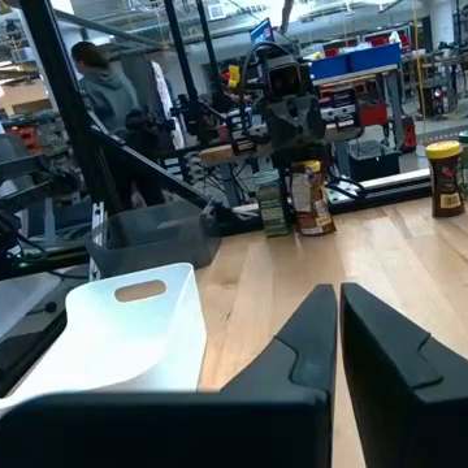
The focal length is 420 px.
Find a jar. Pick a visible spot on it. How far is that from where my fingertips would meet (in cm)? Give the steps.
Where the fingertips would meet: pixel (330, 304), depth ≈ 10.9 cm
Jar: pixel (441, 151), depth ≈ 60.2 cm
Forward = object depth − fingertip depth = 60.2 − 10.9 = 49.3 cm
Right of the fingertips ≈ 20.5 cm
Down from the fingertips ≈ -13.4 cm
Distance = √(forward² + right² + down²) = √(49.3² + 20.5² + (-13.4)²) = 55.0 cm
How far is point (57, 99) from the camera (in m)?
0.711
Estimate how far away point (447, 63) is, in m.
4.115
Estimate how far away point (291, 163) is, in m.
0.664
